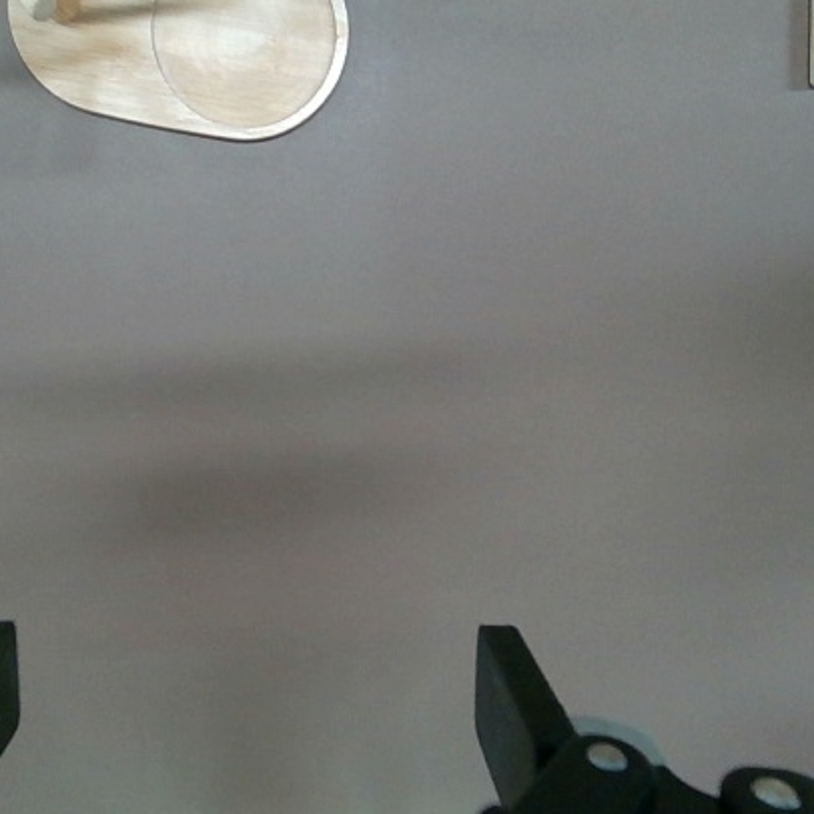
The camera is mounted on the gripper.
1. Is the fingertip distance to the rack @ column 203, row 25 shorter than 600 millimetres? Yes or no?
Yes
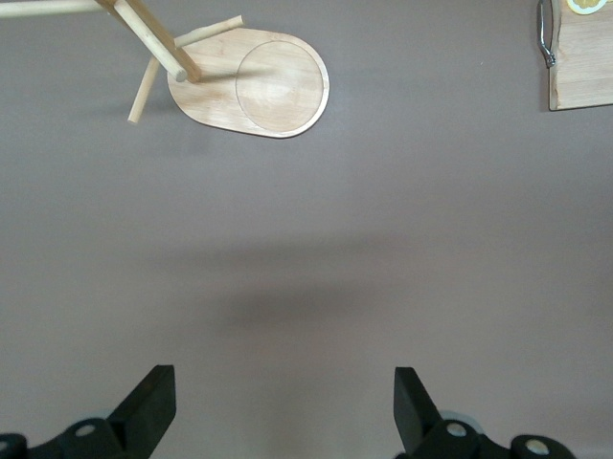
2. Is the fingertip distance to the bamboo rack @ column 260, row 86 shorter than 1000 millimetres? Yes or no?
Yes
